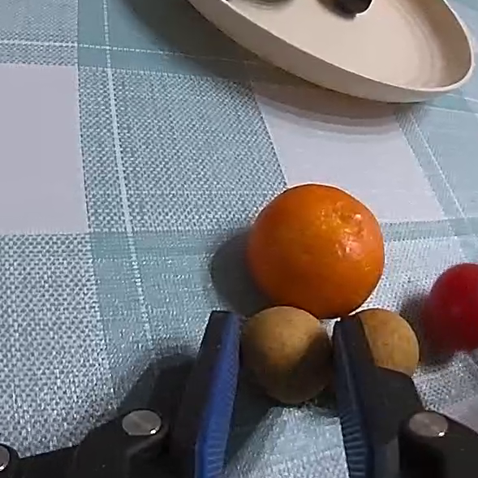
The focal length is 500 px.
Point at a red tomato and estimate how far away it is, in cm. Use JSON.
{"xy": [467, 297], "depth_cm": 15.3}
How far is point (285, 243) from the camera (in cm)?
13.8
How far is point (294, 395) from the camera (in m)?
0.124
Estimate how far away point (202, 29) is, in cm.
22.0
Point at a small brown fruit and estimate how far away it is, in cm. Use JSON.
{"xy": [282, 341], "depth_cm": 12.2}
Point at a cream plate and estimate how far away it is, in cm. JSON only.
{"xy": [409, 48], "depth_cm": 29.2}
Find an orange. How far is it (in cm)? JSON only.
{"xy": [314, 252], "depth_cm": 13.6}
